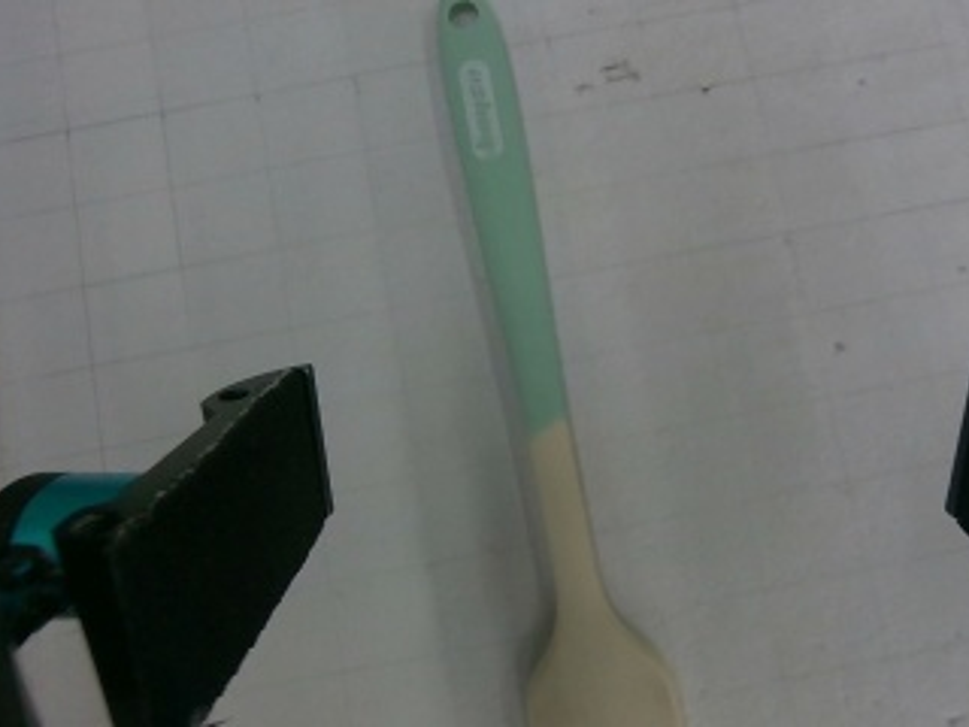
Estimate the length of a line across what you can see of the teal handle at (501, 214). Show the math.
Real span ≈ 1.5 cm
Endpoints: (474, 220), (536, 208)
Span in pixels = √((536 − 474)² + (220 − 208)²) = 63 px
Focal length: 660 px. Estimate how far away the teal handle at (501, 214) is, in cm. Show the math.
Depth = focal length × real span ÷ span in pixels = 660 × 1.5 ÷ 63 = 15.7 cm
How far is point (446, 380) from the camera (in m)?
0.152
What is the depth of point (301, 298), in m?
0.154
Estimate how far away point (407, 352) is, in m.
0.153
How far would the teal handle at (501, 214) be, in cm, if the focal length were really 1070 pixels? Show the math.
Depth = focal length × real span ÷ span in pixels = 1070 × 1.5 ÷ 63 = 25.5 cm
